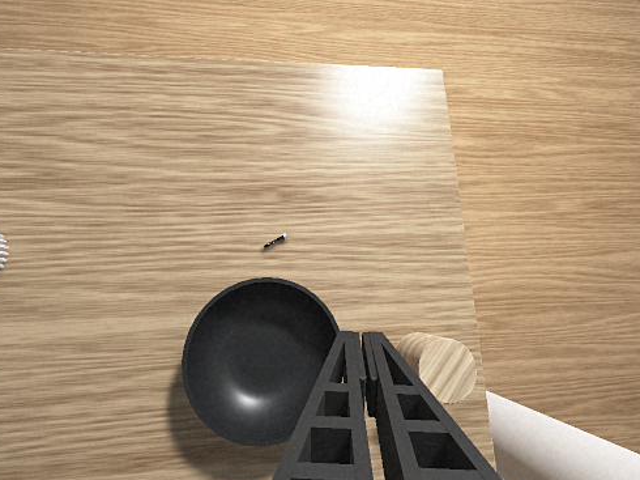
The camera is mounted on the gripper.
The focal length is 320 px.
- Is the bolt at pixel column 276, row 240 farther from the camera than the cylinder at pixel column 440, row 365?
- Yes
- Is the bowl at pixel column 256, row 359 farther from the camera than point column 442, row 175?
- No
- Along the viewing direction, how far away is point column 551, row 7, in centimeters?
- ~139.5 cm
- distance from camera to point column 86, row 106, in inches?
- ~10.1 in
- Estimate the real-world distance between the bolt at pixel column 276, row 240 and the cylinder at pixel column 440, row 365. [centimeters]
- ~14.4 cm
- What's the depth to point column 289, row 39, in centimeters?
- ~119.4 cm
